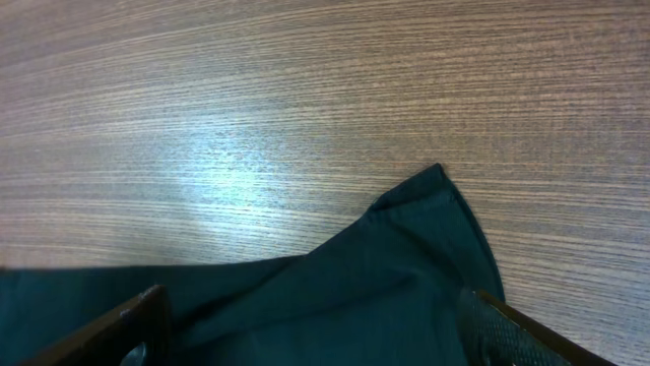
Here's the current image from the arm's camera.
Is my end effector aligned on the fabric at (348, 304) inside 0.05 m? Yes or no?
No.

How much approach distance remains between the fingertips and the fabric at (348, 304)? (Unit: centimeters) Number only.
7.6

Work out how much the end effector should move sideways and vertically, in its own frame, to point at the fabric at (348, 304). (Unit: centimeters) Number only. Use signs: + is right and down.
(1.6, 7.6)

